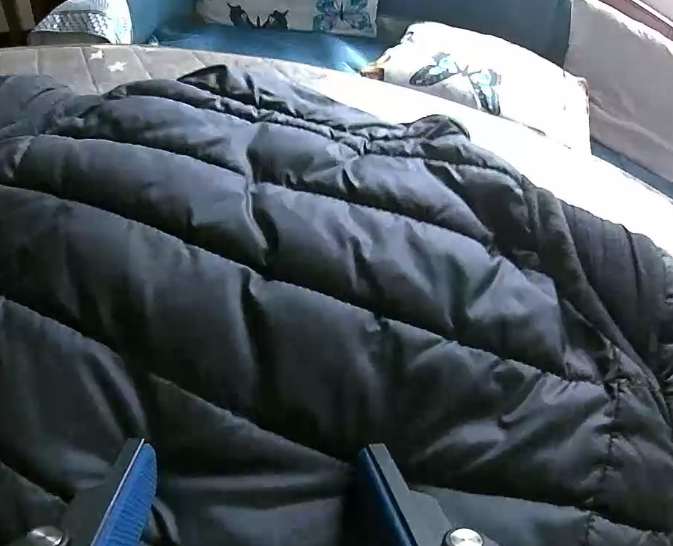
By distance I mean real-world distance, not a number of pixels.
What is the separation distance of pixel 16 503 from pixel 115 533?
0.176ft

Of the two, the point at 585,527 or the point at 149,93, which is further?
the point at 149,93

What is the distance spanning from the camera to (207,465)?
0.108 metres

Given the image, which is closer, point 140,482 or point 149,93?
point 140,482

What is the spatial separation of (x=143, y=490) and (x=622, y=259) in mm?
185

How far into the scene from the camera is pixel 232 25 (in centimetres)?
119.9

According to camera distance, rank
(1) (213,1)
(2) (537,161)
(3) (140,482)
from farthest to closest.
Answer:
1. (1) (213,1)
2. (2) (537,161)
3. (3) (140,482)

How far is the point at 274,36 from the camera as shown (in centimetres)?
115.6

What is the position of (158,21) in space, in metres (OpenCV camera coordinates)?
(-0.458, -0.730, 1.061)

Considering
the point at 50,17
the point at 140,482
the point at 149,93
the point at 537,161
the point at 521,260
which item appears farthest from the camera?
the point at 50,17

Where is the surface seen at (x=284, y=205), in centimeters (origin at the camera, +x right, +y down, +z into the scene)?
(-1.7, -2.3, 15.1)

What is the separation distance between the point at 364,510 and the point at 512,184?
13.5 centimetres

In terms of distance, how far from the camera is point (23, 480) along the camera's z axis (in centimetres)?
9.4

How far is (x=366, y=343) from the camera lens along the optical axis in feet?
0.414

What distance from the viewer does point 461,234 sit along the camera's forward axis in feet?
0.523

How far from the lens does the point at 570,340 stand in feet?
0.461

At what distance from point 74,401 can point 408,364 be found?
9.6 centimetres

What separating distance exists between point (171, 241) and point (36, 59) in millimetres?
425

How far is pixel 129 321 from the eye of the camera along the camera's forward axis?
0.121 m

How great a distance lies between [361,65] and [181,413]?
3.703 feet

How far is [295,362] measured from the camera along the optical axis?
0.120 metres

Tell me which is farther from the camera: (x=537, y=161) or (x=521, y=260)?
(x=537, y=161)

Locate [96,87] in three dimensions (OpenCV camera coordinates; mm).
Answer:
(-200, -171, 332)
